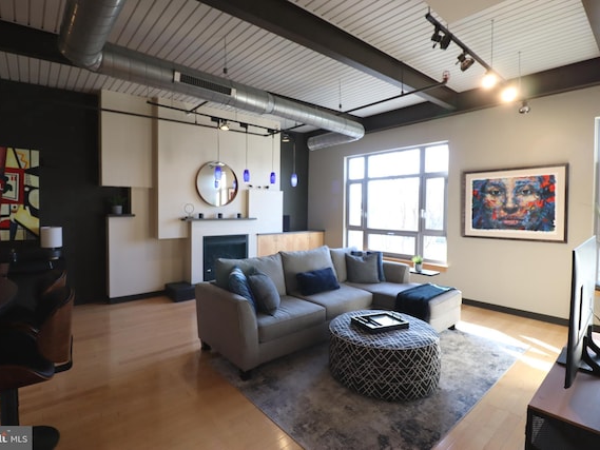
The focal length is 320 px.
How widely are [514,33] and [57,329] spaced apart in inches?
182

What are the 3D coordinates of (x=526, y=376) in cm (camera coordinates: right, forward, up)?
(209, 296, -140)

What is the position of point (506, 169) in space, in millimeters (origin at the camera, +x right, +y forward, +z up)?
(3040, 4725, 821)

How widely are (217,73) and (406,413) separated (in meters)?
4.40

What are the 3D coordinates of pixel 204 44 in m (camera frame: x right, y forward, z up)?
(-1.07, 3.52, 2.00)

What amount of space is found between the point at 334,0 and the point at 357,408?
3383 mm

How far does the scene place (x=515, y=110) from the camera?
182 inches

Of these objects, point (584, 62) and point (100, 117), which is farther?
point (100, 117)

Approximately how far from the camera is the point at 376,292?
4.07 m

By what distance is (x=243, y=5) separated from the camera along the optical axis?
2548mm

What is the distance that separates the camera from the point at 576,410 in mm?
1287

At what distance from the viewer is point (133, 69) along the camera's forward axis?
3.10m

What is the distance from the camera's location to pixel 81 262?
4.93 metres

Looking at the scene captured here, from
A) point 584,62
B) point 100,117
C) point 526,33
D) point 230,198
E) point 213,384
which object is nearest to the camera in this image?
point 213,384

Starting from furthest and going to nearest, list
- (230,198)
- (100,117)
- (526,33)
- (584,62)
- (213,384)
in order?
(230,198), (100,117), (584,62), (526,33), (213,384)

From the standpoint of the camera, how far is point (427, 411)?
2420mm

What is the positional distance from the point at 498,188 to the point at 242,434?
4.71m

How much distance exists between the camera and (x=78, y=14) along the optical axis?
2233mm

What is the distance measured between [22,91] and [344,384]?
5.64m

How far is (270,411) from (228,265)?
60.0 inches

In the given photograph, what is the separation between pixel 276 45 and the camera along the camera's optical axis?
11.7 feet

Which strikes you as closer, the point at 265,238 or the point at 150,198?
the point at 150,198

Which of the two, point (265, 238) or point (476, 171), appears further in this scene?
point (265, 238)
